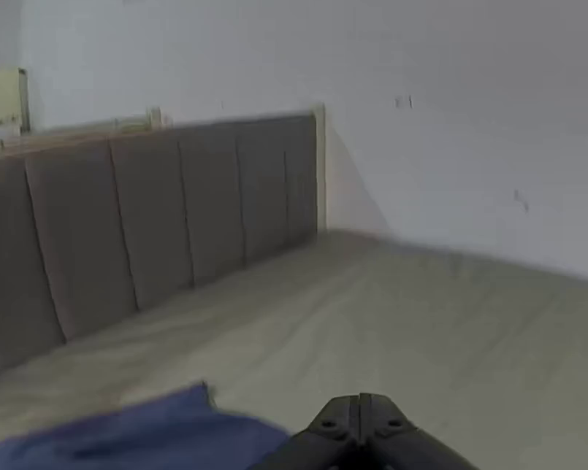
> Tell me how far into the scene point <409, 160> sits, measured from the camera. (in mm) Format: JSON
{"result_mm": 1083}
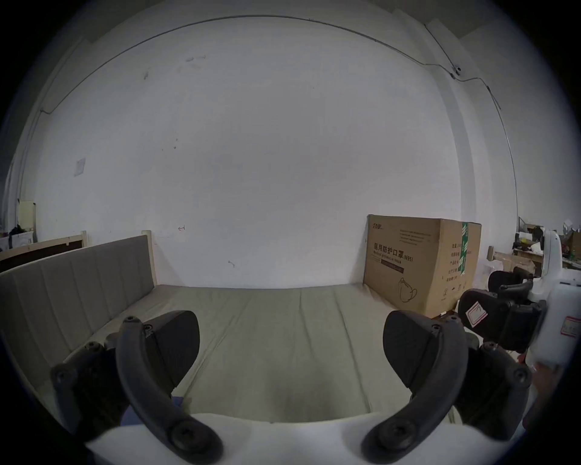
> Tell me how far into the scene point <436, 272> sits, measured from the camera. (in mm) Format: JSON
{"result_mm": 576}
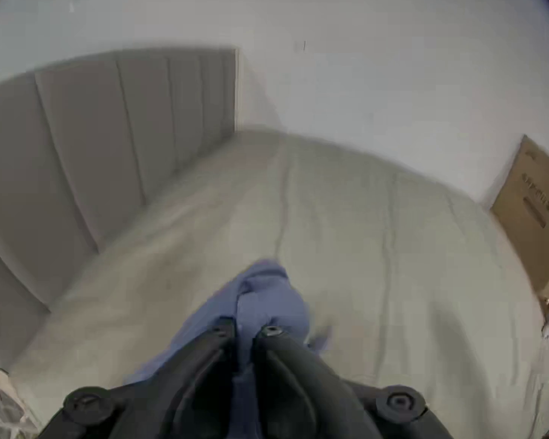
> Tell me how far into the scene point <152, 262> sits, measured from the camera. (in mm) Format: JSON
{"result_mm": 346}
